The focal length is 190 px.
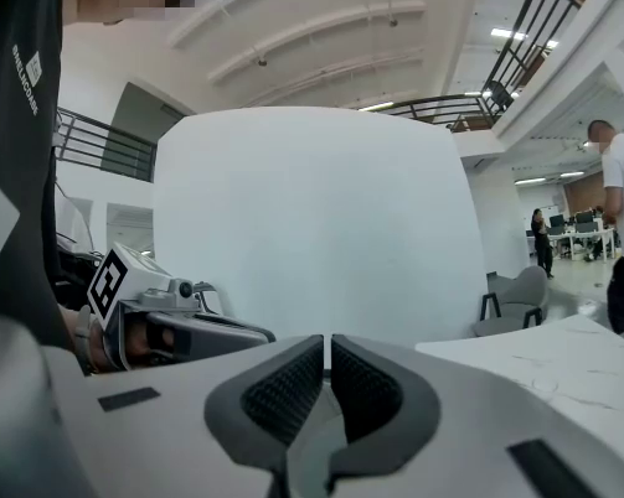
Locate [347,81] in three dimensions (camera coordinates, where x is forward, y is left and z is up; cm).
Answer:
(393.8, -86.5, 451.7)

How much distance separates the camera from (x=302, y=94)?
4401 mm

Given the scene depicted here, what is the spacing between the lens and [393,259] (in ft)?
4.122

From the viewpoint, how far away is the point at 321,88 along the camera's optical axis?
4.206 m

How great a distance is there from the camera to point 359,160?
136.1 cm

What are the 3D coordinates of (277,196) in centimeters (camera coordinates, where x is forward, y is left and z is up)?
(154.1, 29.6, 44.3)

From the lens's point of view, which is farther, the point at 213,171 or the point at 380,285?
the point at 213,171

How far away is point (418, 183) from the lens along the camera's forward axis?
48.45 inches

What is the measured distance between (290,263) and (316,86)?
525.2 centimetres

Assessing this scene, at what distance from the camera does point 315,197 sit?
1437mm

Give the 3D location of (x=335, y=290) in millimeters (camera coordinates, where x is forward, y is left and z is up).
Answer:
(1372, -174, -312)

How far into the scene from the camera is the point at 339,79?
12.850ft

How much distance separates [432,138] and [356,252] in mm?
1156

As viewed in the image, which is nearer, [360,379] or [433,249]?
[360,379]

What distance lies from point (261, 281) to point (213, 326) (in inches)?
59.00

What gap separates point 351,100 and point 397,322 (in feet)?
19.711

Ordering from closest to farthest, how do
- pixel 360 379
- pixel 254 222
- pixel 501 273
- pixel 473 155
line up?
pixel 360 379 < pixel 254 222 < pixel 473 155 < pixel 501 273

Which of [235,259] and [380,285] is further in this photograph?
[235,259]

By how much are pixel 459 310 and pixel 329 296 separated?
1.000 metres

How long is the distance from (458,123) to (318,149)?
3.022 m

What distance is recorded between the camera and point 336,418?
1.821 ft

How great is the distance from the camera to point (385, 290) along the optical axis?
126.7 cm

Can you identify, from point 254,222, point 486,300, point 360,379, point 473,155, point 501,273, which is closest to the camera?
point 360,379
